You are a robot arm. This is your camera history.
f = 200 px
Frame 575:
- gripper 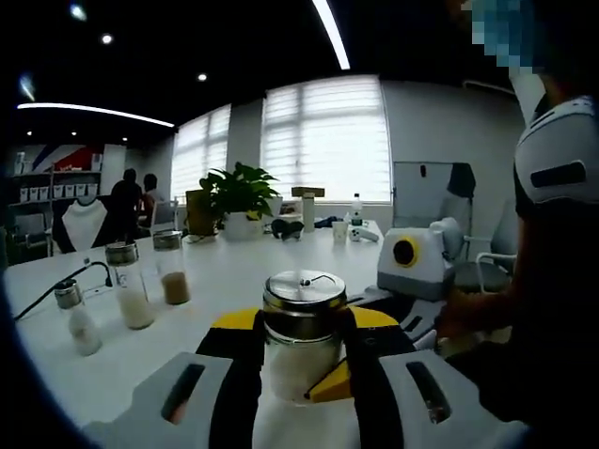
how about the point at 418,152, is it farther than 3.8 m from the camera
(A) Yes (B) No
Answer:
(B) No
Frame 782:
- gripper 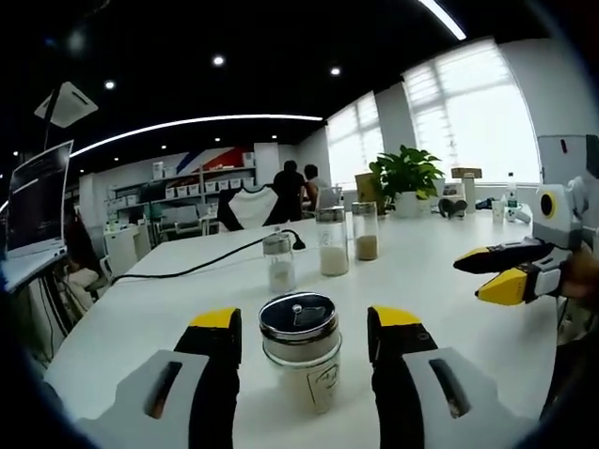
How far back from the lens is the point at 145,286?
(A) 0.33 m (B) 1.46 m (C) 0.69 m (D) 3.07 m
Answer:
(A) 0.33 m
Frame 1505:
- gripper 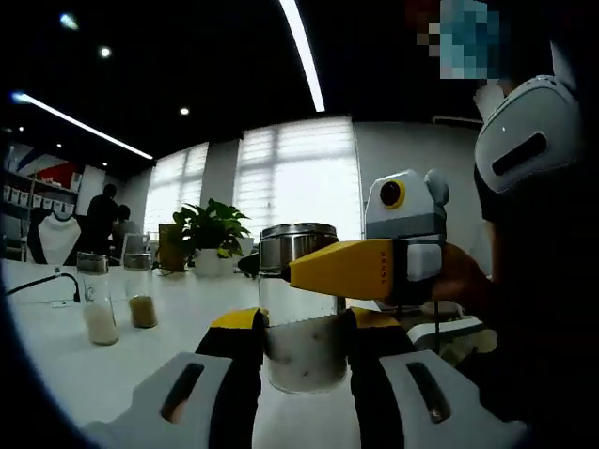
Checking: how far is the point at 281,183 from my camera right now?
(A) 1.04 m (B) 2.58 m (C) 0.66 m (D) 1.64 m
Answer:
(B) 2.58 m
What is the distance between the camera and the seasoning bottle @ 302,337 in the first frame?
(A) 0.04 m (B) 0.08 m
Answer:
(B) 0.08 m
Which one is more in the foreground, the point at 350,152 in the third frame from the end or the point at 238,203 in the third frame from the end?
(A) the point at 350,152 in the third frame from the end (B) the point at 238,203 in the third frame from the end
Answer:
(B) the point at 238,203 in the third frame from the end
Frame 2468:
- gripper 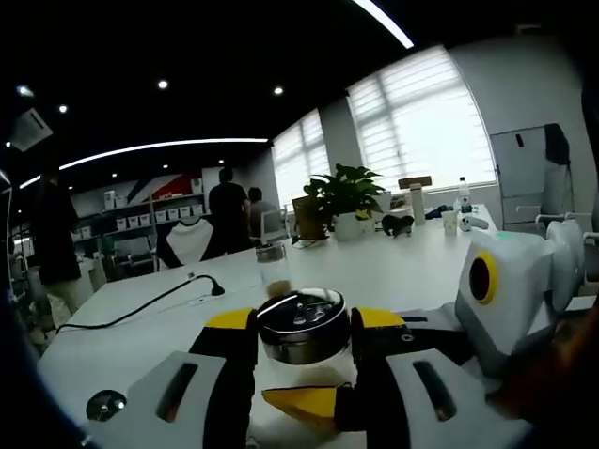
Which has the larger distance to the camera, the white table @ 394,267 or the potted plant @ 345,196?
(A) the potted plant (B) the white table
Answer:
(A) the potted plant
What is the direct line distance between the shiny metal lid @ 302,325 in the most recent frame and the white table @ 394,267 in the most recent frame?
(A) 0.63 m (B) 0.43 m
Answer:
(B) 0.43 m
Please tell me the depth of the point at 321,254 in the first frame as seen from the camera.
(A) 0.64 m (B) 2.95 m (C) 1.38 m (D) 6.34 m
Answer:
(A) 0.64 m
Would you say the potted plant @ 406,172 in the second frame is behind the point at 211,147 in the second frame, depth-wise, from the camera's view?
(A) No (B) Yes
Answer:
(A) No
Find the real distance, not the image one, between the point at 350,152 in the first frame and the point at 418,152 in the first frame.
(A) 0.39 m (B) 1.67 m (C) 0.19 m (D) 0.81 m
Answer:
(D) 0.81 m
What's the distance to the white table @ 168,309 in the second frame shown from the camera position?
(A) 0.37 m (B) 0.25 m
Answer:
(B) 0.25 m
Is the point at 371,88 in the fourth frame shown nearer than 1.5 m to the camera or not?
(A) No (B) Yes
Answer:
(A) No
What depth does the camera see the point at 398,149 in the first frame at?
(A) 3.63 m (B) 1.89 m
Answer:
(B) 1.89 m
